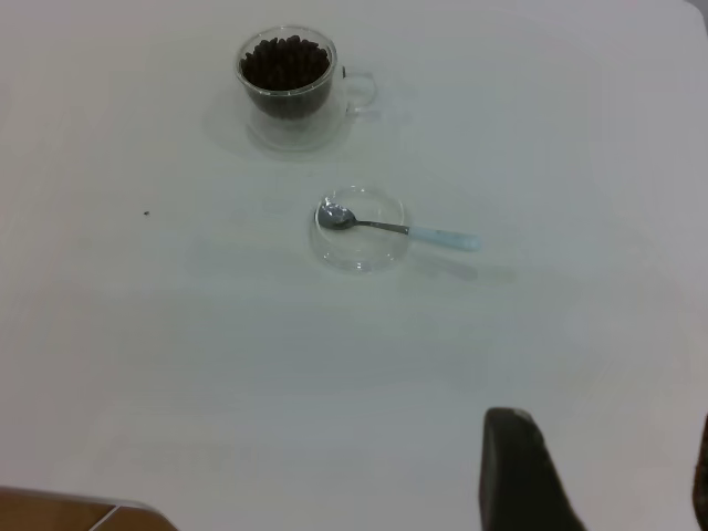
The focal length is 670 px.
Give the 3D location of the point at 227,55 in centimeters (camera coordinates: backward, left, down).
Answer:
(-68.9, 12.3, -22.0)

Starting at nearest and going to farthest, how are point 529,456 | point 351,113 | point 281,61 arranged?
1. point 529,456
2. point 281,61
3. point 351,113

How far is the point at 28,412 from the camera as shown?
49.5 cm

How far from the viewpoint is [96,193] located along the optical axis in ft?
1.969

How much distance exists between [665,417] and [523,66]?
0.360 metres

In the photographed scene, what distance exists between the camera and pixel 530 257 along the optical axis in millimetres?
547

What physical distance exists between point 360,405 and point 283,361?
67mm

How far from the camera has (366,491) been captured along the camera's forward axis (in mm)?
455

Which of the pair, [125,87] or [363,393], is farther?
[125,87]

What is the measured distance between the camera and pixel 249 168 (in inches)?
23.96

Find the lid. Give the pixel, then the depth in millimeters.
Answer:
[360,250], 557 millimeters

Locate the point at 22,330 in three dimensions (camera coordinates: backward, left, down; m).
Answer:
(-0.531, 0.254, 0.046)

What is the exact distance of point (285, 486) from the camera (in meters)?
0.460

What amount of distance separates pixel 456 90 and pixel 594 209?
0.179 meters

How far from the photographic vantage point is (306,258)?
1.821ft

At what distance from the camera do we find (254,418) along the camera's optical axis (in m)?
0.485

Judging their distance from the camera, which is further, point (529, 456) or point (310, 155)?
point (310, 155)

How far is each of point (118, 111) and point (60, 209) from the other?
4.78 inches
